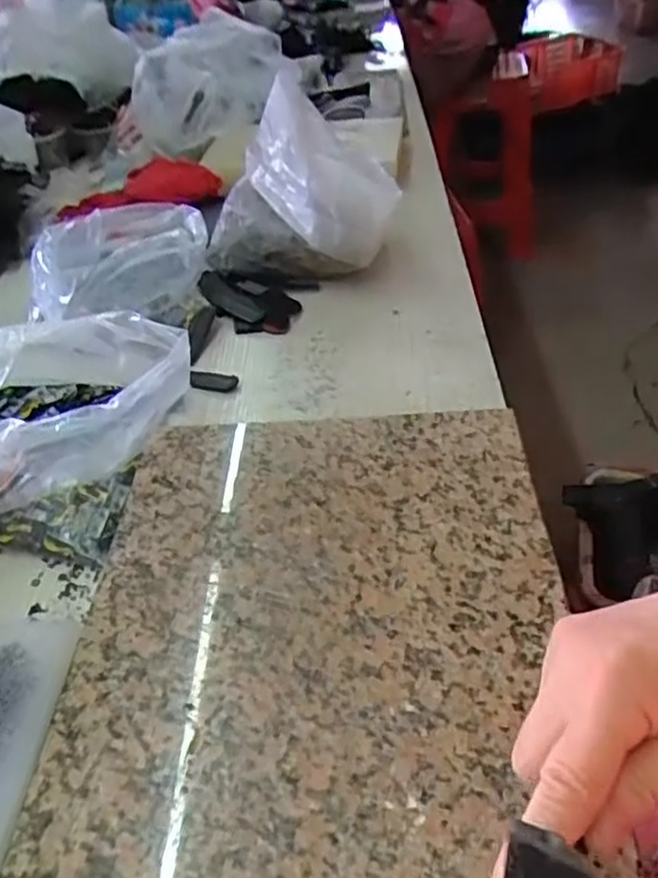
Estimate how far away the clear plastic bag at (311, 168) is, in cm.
78.4
